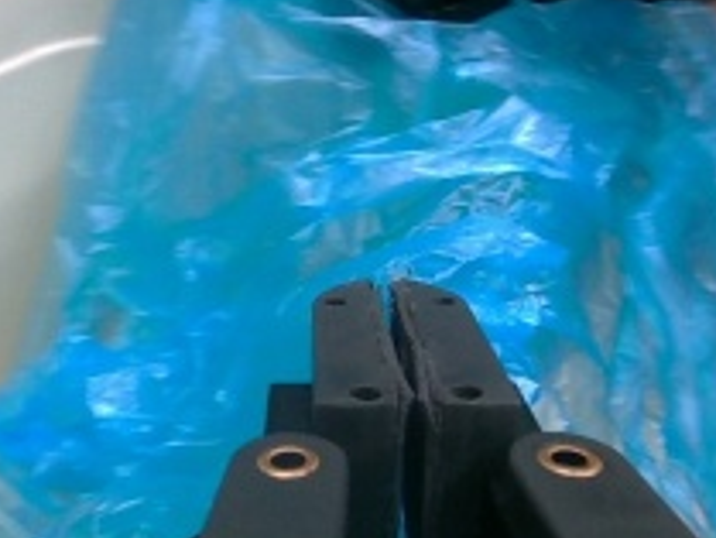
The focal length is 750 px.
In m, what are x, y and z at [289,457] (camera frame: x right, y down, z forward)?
(-0.007, 0.018, 0.071)

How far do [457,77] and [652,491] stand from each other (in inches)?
4.27

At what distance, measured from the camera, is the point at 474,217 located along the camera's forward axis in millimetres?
151

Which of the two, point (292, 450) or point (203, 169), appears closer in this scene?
point (292, 450)

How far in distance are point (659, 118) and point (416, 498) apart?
0.117 m

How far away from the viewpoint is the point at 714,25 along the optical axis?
0.164m

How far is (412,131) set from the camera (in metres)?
0.159

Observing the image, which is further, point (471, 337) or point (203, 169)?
point (203, 169)

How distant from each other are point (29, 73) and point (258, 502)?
197 mm

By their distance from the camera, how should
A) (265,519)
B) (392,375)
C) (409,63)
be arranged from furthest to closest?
(409,63)
(392,375)
(265,519)

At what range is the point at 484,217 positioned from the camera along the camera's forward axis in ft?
0.494

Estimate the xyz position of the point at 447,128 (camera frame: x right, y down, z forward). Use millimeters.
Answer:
(18, -29, 157)

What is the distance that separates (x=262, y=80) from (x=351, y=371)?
94 mm

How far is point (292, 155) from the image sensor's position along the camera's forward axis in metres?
0.162

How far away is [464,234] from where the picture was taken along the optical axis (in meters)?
0.149

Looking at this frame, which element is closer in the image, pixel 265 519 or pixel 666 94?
pixel 265 519

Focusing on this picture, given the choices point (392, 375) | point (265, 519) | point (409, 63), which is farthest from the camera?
point (409, 63)

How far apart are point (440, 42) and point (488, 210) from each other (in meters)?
0.037

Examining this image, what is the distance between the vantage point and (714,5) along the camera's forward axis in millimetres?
155

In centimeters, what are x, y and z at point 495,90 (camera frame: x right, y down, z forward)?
(2.8, -3.7, 15.8)

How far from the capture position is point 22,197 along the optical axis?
0.756 ft

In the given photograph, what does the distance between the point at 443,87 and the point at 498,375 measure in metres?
0.089

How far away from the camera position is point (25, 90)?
0.723ft
